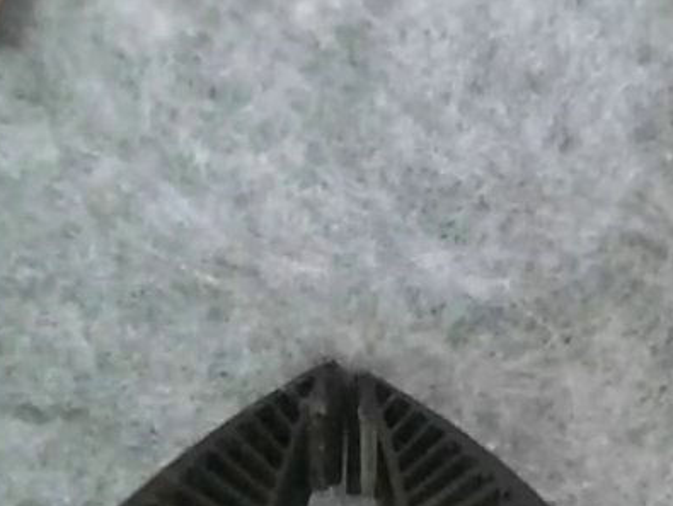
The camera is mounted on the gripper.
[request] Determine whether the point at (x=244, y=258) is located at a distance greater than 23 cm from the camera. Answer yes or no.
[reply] no
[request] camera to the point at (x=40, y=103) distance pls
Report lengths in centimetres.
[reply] About 11.0 cm.
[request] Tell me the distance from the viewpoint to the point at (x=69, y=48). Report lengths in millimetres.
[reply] About 109 mm from the camera.
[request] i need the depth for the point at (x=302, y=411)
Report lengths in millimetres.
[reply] 109 mm, roughly.
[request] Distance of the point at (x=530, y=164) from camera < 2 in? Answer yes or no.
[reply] no
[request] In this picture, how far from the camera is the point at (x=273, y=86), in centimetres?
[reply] It's 11.2 cm away.
